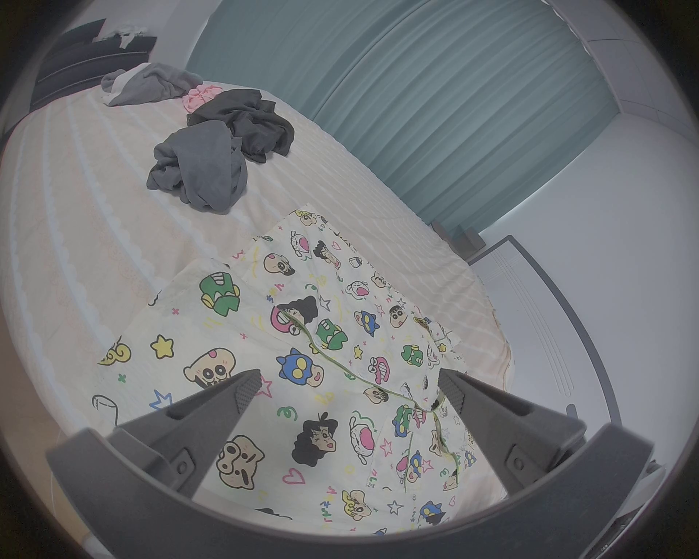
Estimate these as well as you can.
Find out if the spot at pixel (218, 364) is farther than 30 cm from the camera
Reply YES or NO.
NO
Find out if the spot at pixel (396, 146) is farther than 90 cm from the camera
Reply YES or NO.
YES
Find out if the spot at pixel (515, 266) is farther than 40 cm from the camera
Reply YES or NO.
YES
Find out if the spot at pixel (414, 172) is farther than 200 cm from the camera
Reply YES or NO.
NO
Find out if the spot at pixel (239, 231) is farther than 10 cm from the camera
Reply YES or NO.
YES
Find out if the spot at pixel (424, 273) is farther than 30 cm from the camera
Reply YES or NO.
YES
